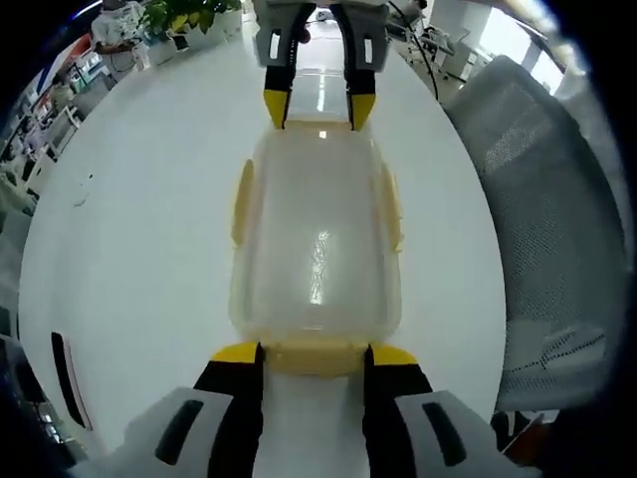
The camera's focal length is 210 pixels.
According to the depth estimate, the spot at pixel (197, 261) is 15.1 cm from the camera.
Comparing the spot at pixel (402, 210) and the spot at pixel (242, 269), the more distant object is the spot at pixel (402, 210).
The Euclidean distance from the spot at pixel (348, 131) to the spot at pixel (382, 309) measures 15.8 cm.
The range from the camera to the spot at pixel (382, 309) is 12.4 cm.
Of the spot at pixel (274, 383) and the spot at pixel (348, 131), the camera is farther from the spot at pixel (348, 131).
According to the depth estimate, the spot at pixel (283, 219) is 14.1 cm from the camera.
